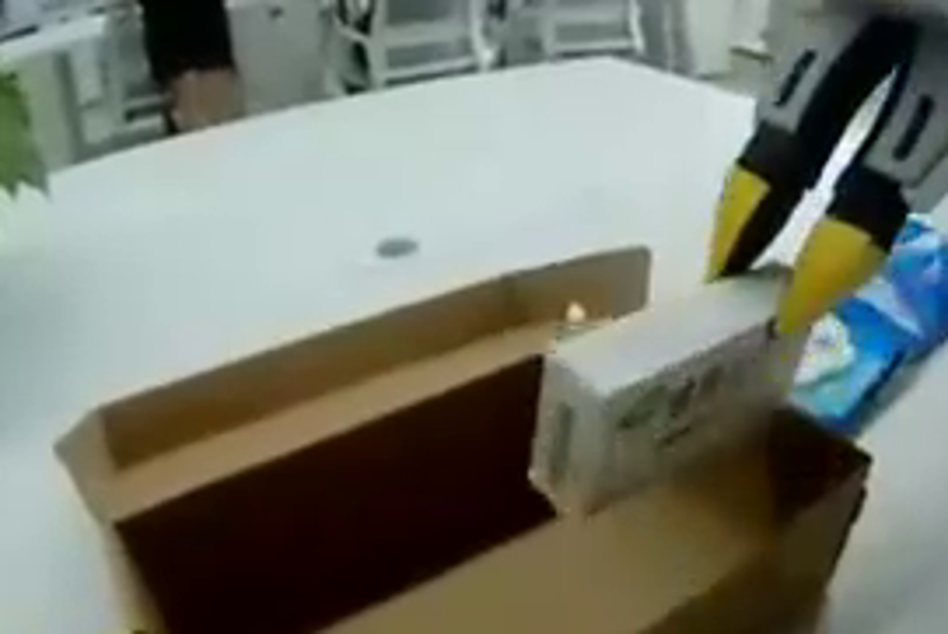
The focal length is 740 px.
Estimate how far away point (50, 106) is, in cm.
236.8
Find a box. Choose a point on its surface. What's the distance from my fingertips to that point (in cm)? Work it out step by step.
Where the fingertips would meet: pixel (569, 605), depth ≈ 12.4 cm
Box: pixel (662, 387), depth ≈ 23.4 cm
Ahead = object depth - fingertip depth = 23.4 - 12.4 = 11.0 cm
Right of the fingertips ≈ 2.8 cm
Down from the fingertips ≈ -2.9 cm
Distance = √(ahead² + right² + down²) = √(11.0² + 2.8² + (-2.9)²) = 11.7 cm
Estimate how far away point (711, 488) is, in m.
0.390
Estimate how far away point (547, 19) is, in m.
3.100
